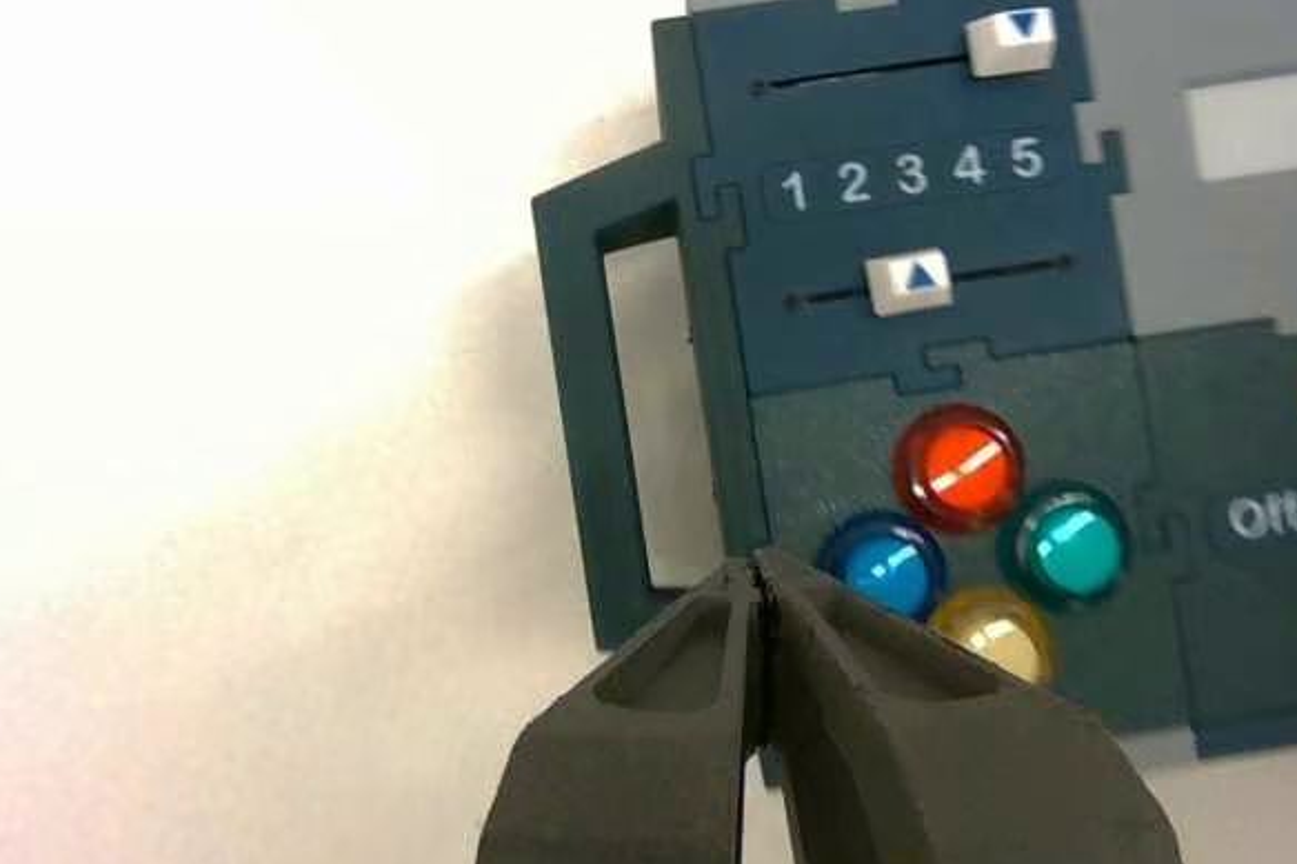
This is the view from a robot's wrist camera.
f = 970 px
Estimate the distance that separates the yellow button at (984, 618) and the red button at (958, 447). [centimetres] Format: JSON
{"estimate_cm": 4.2}

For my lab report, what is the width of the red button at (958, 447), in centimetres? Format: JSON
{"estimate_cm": 3.1}

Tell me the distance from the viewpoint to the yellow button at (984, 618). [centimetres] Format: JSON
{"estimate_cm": 23.5}

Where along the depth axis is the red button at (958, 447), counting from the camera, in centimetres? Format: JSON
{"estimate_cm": 23.5}

